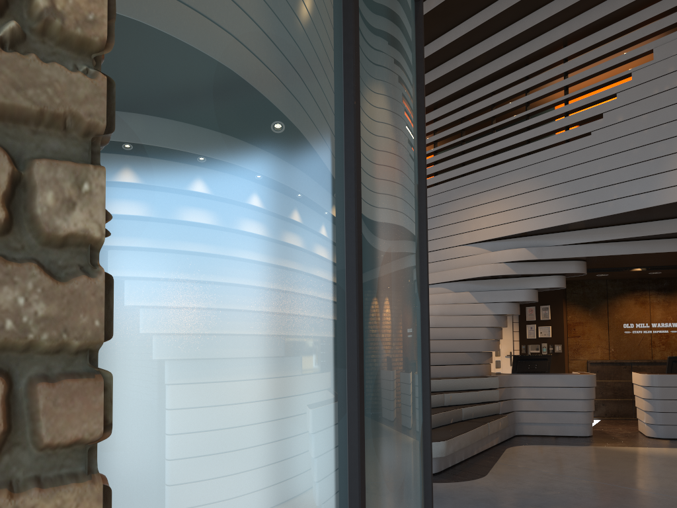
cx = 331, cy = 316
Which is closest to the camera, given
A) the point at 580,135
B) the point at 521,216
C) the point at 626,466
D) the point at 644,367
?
the point at 626,466

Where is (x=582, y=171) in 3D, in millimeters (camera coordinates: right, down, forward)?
(3114, -1808, 7249)

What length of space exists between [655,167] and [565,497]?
386cm

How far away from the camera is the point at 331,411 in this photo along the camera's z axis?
43.1 inches

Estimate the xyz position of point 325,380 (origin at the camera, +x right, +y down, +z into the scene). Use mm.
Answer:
(-11, 117, 1085)

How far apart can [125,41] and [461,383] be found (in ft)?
24.8

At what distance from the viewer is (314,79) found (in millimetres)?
1094

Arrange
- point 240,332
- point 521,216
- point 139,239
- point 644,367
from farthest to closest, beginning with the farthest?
point 644,367 → point 521,216 → point 240,332 → point 139,239

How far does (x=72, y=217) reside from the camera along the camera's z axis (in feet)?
1.58

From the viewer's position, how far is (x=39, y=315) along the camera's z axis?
464 mm

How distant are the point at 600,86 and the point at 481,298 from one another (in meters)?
3.15

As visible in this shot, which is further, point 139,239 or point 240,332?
point 240,332

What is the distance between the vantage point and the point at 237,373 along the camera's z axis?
92cm

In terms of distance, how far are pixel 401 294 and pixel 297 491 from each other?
0.59 metres

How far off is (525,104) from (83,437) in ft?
28.6

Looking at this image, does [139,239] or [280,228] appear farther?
[280,228]

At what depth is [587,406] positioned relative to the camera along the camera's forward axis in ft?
27.9

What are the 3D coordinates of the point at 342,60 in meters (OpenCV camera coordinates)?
(0.02, -0.52, 1.18)

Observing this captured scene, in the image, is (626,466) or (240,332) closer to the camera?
(240,332)

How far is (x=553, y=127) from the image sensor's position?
760cm

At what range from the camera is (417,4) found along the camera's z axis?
177 cm

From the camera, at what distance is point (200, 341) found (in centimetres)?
88

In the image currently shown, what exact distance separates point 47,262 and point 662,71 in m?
7.64
